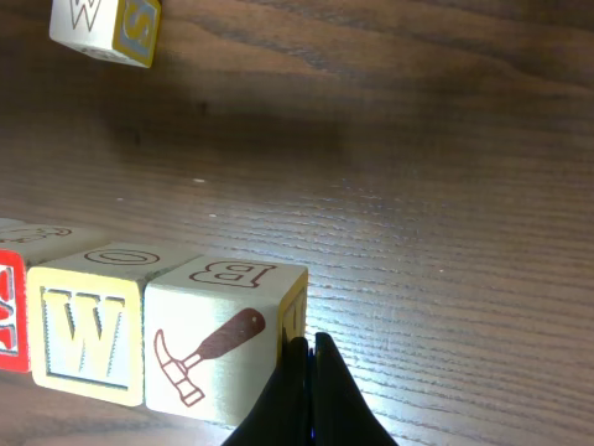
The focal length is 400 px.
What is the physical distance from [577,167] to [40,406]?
0.963ft

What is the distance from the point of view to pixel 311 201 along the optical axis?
181 millimetres

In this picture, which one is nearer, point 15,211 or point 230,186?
point 230,186

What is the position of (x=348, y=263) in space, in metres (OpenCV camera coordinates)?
(0.023, 0.018, 0.181)

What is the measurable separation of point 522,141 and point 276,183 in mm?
104

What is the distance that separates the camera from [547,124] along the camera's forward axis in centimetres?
15.9

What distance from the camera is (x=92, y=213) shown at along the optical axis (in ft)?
0.669

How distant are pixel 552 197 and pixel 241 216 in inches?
5.21

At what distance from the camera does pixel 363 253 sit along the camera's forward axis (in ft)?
0.586

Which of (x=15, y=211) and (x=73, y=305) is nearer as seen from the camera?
(x=73, y=305)

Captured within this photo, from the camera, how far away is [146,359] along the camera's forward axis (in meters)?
0.084

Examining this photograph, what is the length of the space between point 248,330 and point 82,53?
182 mm

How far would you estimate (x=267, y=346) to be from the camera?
0.266ft

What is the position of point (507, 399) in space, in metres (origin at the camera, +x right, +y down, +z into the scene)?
(0.092, 0.077, 0.173)

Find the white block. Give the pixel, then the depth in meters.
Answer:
(210, 353), 0.083 meters

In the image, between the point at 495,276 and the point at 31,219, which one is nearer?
the point at 495,276

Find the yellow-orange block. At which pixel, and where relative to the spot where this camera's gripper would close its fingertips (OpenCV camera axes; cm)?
(90,335), offset (-4.4, -1.1, -1.0)

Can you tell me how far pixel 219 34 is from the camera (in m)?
0.182

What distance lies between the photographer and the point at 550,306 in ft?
0.543
